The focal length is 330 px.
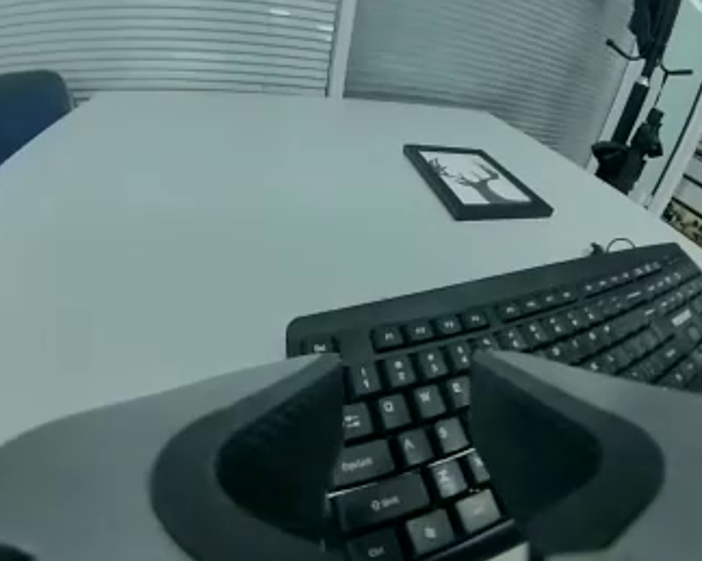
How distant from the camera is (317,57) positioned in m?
0.637

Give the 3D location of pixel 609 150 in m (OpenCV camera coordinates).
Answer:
(0.712, -0.324, 0.673)

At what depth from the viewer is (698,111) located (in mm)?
992

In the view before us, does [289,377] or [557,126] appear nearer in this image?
[289,377]

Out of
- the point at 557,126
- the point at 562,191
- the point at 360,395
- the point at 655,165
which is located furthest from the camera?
the point at 655,165

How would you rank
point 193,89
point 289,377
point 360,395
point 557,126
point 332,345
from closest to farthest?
point 289,377, point 360,395, point 332,345, point 193,89, point 557,126

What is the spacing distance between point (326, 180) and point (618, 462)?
388mm

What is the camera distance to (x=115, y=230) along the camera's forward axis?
283 mm

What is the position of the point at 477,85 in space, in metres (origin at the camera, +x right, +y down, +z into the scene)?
(0.356, -0.546, 0.763)

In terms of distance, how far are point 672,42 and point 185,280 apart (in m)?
1.883

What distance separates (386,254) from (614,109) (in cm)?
127.8

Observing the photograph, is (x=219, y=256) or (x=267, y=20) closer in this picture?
(x=219, y=256)

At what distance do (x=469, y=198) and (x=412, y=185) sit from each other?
7.7cm

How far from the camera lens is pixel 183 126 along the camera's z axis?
473 mm

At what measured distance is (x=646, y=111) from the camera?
991 mm

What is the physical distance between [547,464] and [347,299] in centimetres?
19.9

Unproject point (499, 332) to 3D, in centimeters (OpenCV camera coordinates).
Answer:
(9.4, 3.7, 20.3)

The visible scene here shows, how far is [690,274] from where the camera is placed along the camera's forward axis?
0.250 m

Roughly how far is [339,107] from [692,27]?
5.739 ft

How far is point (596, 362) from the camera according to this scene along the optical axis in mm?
188

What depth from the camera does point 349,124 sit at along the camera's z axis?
558 mm

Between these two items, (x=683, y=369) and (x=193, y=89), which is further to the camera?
(x=193, y=89)

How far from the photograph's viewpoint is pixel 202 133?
1.508 ft
